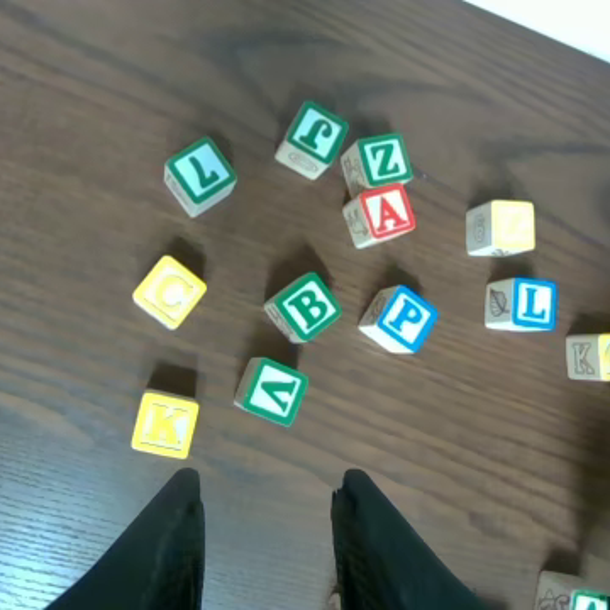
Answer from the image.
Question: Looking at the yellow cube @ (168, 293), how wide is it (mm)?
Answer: 29 mm

